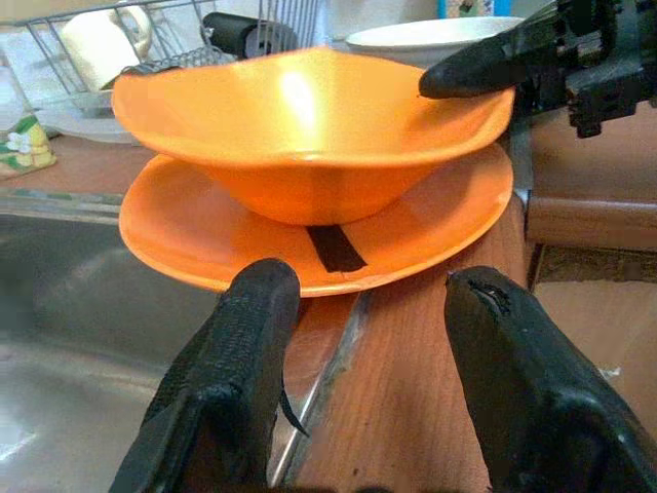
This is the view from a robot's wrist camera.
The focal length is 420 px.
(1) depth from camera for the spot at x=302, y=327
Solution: 6.7 inches
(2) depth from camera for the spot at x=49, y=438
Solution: 12.9 inches
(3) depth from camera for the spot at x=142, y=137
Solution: 6.5 inches
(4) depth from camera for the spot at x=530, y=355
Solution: 2.6 inches
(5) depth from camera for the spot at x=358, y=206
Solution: 7.6 inches
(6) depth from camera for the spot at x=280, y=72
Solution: 11.4 inches
